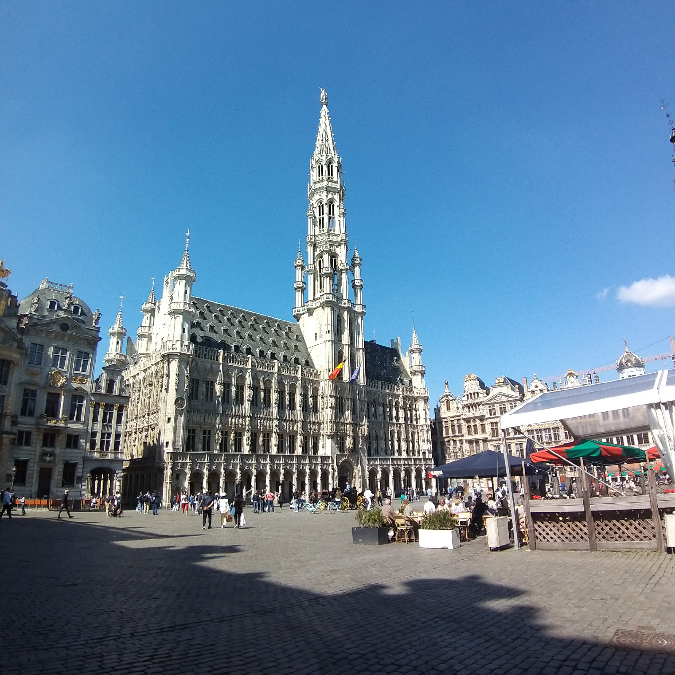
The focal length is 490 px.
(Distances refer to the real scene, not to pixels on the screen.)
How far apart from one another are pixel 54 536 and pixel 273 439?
3952 centimetres

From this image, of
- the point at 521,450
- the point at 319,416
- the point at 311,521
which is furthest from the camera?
the point at 319,416

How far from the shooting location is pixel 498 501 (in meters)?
27.7

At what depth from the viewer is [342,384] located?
69.1 meters

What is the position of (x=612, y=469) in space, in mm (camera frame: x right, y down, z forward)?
(36041, 17343, 64062)

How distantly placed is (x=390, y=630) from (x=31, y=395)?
138 ft

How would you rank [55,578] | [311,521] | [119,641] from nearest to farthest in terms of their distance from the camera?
[119,641] → [55,578] → [311,521]

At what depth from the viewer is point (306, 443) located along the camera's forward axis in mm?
63906

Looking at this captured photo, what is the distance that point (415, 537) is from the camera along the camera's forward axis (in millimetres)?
18875

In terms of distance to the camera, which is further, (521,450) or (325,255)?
(325,255)

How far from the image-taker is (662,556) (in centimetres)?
1266

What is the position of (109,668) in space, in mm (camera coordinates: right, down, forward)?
(-2813, 4075, 6016)

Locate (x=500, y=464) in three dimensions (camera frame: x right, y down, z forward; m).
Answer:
(6.82, 5.31, 20.39)

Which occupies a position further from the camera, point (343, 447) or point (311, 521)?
point (343, 447)

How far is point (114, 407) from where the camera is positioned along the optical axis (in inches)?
2000

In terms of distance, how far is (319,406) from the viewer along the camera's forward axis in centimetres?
6681

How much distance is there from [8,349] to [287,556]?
113 feet

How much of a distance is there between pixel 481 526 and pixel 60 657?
18369 millimetres

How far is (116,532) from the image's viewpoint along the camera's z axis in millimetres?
22906

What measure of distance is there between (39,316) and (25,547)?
101 feet

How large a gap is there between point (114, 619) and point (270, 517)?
27.6m

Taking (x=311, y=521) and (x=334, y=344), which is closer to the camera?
(x=311, y=521)

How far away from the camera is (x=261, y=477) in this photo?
57.3 metres
